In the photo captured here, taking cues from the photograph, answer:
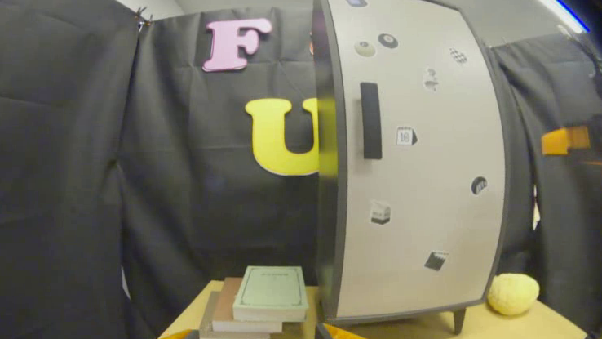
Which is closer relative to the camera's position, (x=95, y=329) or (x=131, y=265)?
(x=95, y=329)

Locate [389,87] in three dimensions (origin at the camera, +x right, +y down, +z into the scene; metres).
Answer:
(0.171, -0.177, 0.454)

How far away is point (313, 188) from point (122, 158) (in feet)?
2.484

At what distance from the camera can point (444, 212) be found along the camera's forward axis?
0.459 m

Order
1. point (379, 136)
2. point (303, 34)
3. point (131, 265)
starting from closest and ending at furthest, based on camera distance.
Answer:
point (379, 136) < point (131, 265) < point (303, 34)

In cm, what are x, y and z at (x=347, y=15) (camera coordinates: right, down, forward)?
(11.3, -37.4, 45.9)

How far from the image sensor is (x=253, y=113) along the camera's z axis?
0.953m

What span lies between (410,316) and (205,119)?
0.972 m

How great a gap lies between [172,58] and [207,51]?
161 mm

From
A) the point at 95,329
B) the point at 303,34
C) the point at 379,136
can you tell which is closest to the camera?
the point at 379,136

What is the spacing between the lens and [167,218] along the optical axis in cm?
87.1

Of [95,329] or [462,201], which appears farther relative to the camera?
[95,329]

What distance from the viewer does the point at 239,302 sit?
53.4 cm

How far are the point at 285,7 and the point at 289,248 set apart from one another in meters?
1.272

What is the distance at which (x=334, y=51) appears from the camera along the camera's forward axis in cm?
46.1

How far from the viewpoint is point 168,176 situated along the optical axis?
886 mm

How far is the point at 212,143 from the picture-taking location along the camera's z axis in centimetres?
92.8

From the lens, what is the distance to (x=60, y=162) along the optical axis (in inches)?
22.15

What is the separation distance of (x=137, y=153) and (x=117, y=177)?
0.442ft

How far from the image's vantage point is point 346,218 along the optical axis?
44.3 centimetres

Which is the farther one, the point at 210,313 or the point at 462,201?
the point at 210,313

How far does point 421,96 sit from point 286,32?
33.51 inches

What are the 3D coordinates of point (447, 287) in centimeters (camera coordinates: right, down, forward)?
(34.2, 27.5, 46.0)
